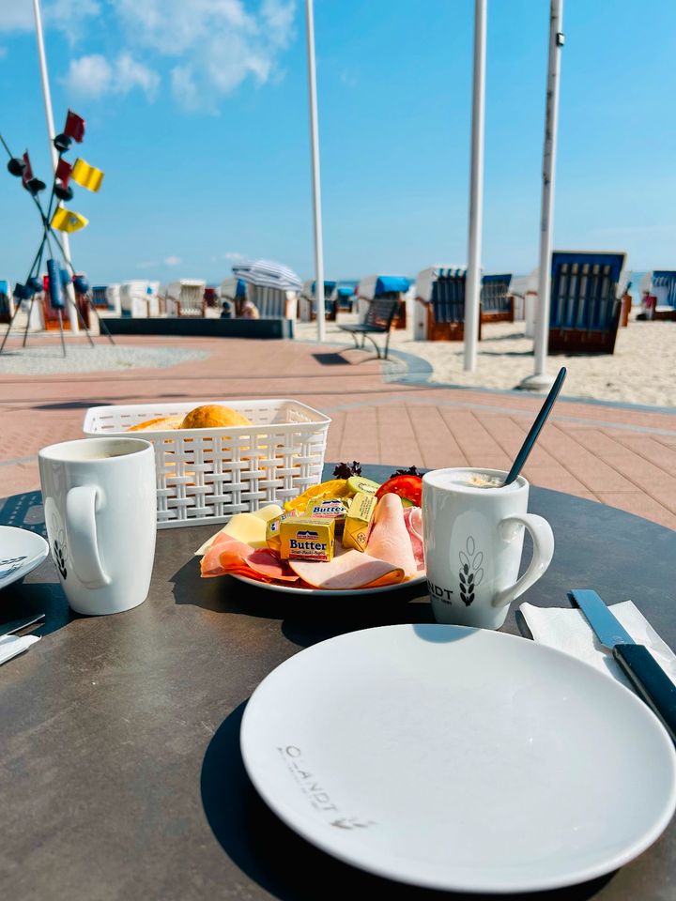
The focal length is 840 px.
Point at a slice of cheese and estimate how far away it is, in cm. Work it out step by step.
Position in the image: (244, 529)
Endpoints: (195, 551), (280, 512)
Size in the image = √((280 − 195)² + (551 − 512)²) = 94 px
Physical size ≈ 7.2 cm
Depth = focal length × physical size / size in the image = 840 × 7.2 / 94 = 64.3 cm
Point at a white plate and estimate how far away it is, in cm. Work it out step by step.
Position in the image: (328, 591)
Endpoints: (230, 574), (423, 586)
Size in the image = √((423 − 230)² + (586 − 574)²) = 193 px
Physical size ≈ 12.8 cm
Depth = focal length × physical size / size in the image = 840 × 12.8 / 193 = 55.7 cm
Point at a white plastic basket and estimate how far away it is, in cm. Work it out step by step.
Position in the image: (223, 456)
Endpoints: (84, 434), (323, 458)
Size in the image = √((323 − 84)² + (458 − 434)²) = 240 px
Physical size ≈ 20.5 cm
Depth = focal length × physical size / size in the image = 840 × 20.5 / 240 = 71.8 cm
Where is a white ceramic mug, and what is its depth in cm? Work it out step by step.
Position in the image: (100, 519)
Endpoints: (95, 438), (108, 611)
Size in the image = √((108 − 95)² + (611 − 438)²) = 173 px
Physical size ≈ 11.0 cm
Depth = focal length × physical size / size in the image = 840 × 11.0 / 173 = 53.4 cm
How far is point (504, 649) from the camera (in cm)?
47.5
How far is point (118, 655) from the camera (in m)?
0.52
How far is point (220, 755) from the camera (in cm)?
43.2
